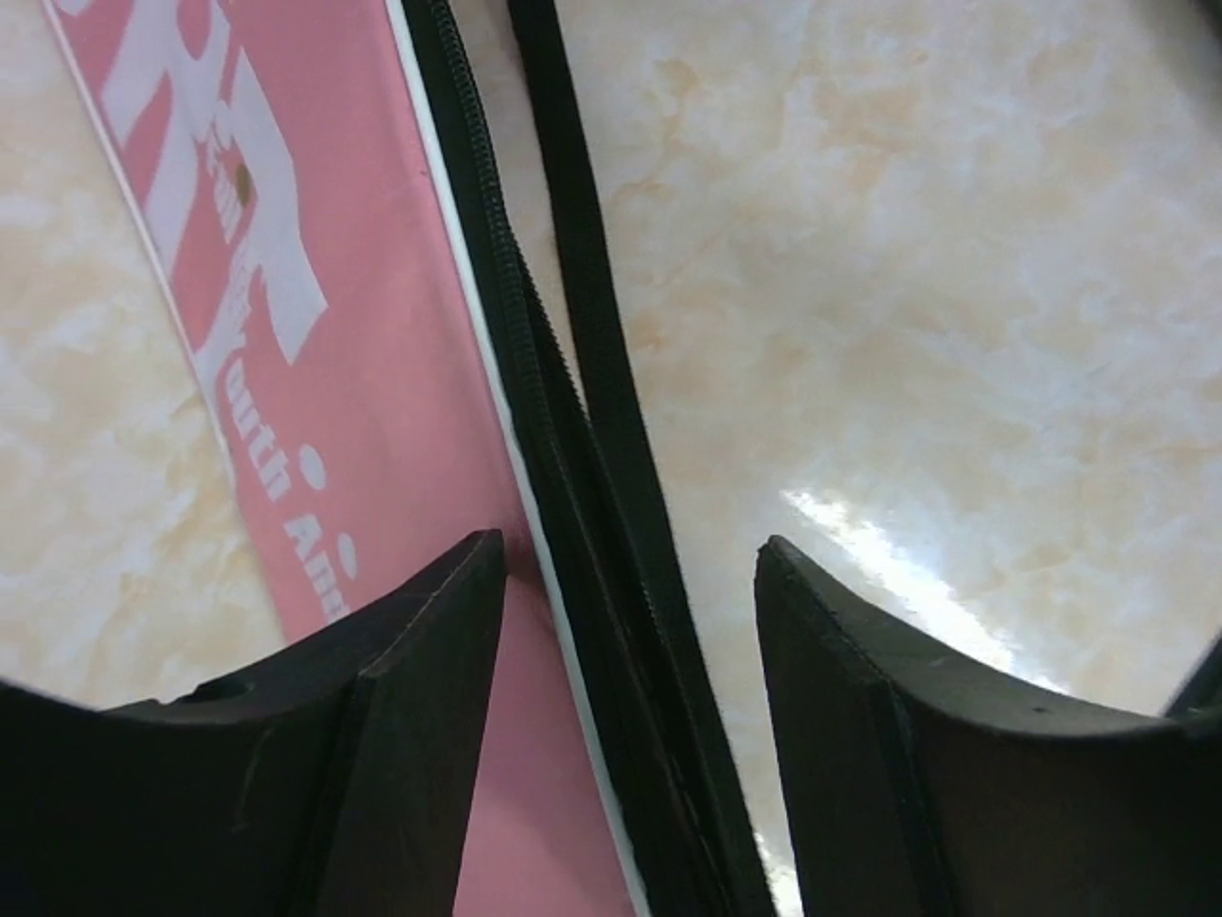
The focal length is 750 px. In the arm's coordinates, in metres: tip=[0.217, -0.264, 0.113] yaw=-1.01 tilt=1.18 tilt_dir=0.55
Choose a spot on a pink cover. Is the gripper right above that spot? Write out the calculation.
Pink cover: pixel (260, 128)
Where the gripper would land: (620, 612)
Offset right in the picture ≈ -0.098 m
Offset up in the picture ≈ 0.118 m
Picture right, in the arm's axes = (cos(yaw), sin(yaw)) = (cos(-1.01), sin(-1.01)) = (0.532, -0.847)
Picture up, in the arm's axes = (-sin(yaw), cos(yaw)) = (0.847, 0.532)
Move = offset right * picture right + offset up * picture up = -0.098 * (0.532, -0.847) + 0.118 * (0.847, 0.532) = (0.048, 0.146) m
New position = tip + move = (0.217, -0.264) + (0.048, 0.146) = (0.265, -0.118) m
Length of the move = sqrt(0.048^2 + 0.146^2) = 0.154 m
Lined up (within 0.02 m)? 0.154 >= 0.02, so no
